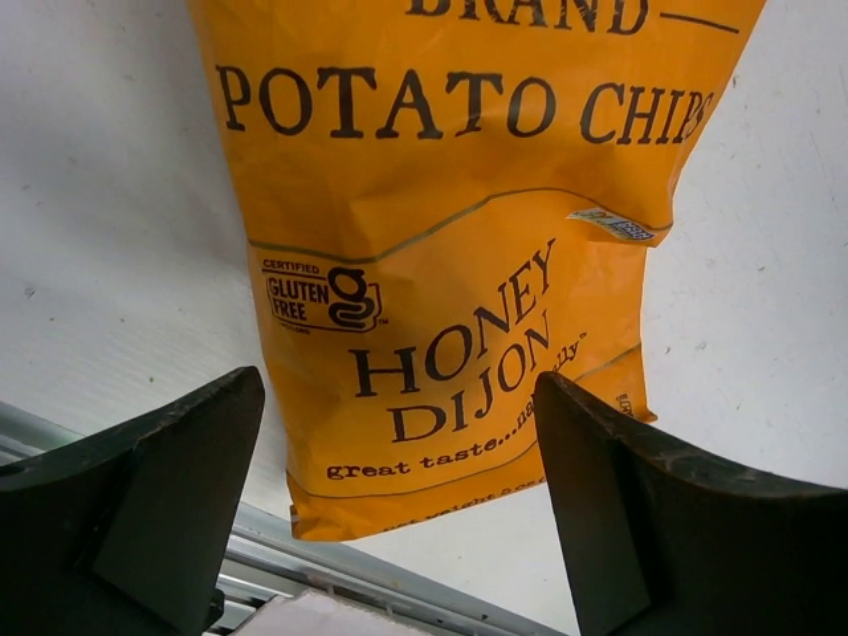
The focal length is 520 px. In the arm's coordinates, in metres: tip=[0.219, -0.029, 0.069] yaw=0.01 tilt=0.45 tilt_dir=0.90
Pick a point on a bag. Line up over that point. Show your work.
Bag: pixel (455, 168)
Where the gripper would land: (395, 381)
Error right in the image ≈ 0.014 m
Error up in the image ≈ 0.061 m
Image right, in the arm's axes = (cos(yaw), sin(yaw)) = (cos(0.01), sin(0.01)) = (1.000, 0.010)
Image up, in the arm's axes = (-sin(yaw), cos(yaw)) = (-0.010, 1.000)
Move = error right × image right + error up × image up = 0.014 × (1.000, 0.010) + 0.061 × (-0.010, 1.000) = (0.013, 0.061) m
Target = tip + move = (0.219, -0.029) + (0.013, 0.061) = (0.232, 0.032) m
Distance to move = √(0.013² + 0.061²) = 0.062 m
Lined up before moving (within 0.02 m)? 0.062 ≥ 0.02, so no
